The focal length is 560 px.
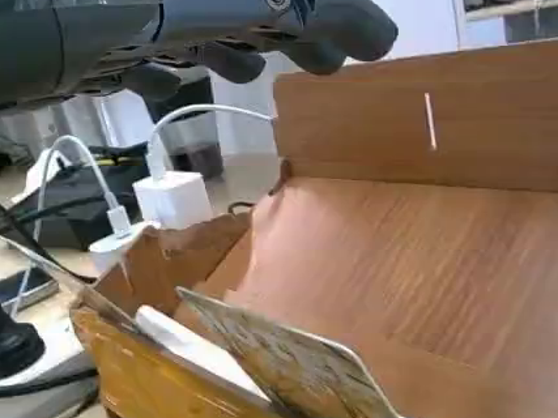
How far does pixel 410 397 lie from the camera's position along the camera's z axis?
192 millimetres

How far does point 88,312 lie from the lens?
236 mm

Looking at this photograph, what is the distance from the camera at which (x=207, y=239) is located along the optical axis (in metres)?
0.302

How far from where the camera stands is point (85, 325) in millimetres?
237

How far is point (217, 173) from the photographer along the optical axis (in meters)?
0.707

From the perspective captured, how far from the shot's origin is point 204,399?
0.175m

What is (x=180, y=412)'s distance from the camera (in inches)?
7.65

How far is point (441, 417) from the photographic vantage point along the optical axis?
182 mm
